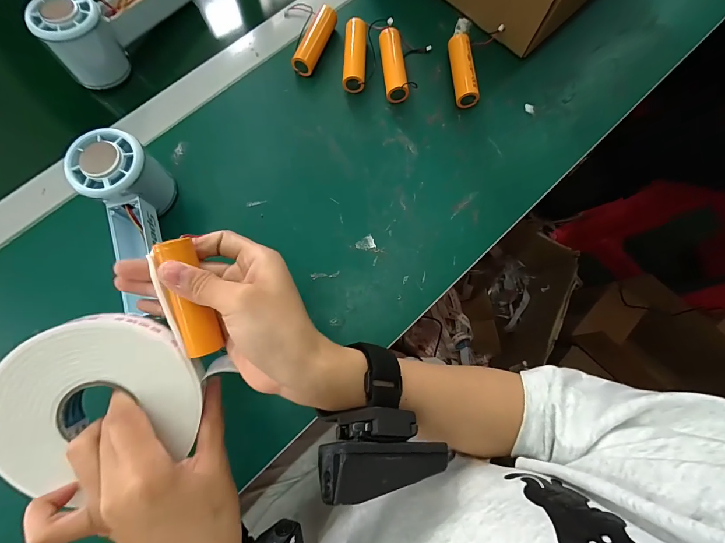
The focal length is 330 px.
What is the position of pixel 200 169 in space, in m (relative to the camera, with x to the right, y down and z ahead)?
(-0.155, -0.098, 0.316)

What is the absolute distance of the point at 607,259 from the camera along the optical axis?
0.94 m

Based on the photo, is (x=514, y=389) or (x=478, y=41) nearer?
(x=514, y=389)

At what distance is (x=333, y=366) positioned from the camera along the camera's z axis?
19.0 cm

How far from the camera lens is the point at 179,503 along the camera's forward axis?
17.4cm

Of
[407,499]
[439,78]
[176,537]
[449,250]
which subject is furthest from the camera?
[439,78]

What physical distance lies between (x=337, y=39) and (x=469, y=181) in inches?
8.20

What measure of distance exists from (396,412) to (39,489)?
0.694ft

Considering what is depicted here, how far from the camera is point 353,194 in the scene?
31.3 centimetres

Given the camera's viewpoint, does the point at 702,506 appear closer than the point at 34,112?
Yes

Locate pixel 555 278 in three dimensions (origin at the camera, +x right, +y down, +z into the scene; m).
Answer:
(0.435, 0.015, 0.744)

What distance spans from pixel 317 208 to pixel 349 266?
0.207 ft

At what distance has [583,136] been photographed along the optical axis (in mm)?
337

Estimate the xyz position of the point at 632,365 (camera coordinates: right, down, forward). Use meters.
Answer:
(0.606, 0.210, 0.740)

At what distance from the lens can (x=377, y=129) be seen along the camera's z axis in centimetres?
33.3

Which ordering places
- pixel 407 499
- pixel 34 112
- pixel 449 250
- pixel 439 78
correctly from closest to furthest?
pixel 407 499 → pixel 449 250 → pixel 439 78 → pixel 34 112

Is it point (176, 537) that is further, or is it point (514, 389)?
point (514, 389)

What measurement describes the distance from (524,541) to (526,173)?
0.967 feet

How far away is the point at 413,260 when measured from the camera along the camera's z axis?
0.30 meters

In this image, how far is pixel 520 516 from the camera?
0.17m

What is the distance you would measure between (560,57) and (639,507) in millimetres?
415

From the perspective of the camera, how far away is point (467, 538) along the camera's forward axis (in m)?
0.18

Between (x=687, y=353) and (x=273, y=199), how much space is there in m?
1.11
